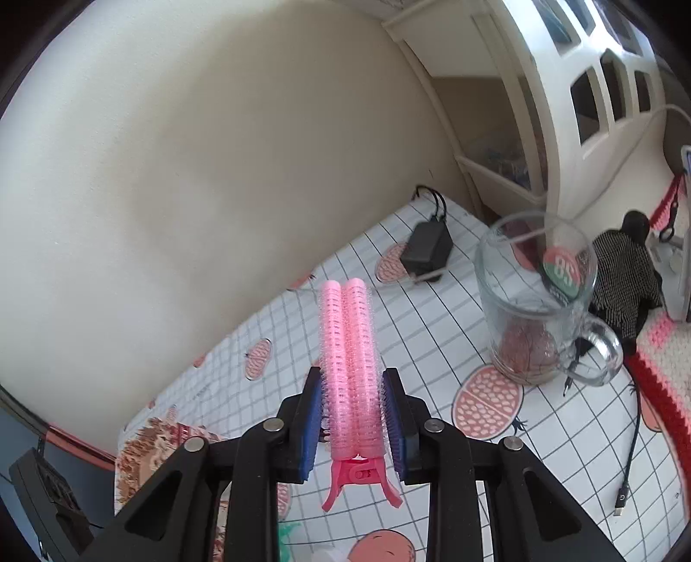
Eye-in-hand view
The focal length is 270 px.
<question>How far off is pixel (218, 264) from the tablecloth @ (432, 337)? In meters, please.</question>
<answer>Around 0.403 meters</answer>
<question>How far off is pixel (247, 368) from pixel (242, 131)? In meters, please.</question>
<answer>Around 0.376 meters</answer>
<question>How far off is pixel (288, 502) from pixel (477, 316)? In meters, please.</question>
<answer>Around 0.288 meters</answer>
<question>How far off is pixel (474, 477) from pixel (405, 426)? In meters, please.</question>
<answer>Around 0.028 meters</answer>
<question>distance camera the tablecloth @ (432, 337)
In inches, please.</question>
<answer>Around 10.3 inches</answer>
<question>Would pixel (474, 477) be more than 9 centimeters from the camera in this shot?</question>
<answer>No</answer>
